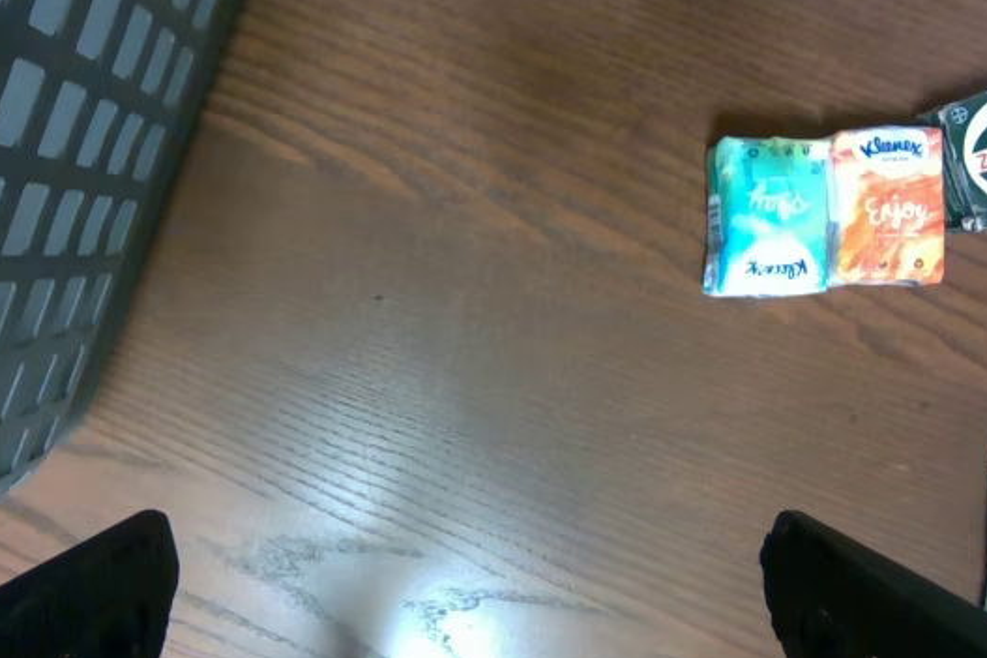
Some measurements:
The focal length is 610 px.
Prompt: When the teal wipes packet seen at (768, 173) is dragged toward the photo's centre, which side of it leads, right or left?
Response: left

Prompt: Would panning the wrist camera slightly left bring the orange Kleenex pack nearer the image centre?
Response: no

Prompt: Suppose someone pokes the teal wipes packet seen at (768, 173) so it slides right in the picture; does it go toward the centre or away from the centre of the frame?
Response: away from the centre

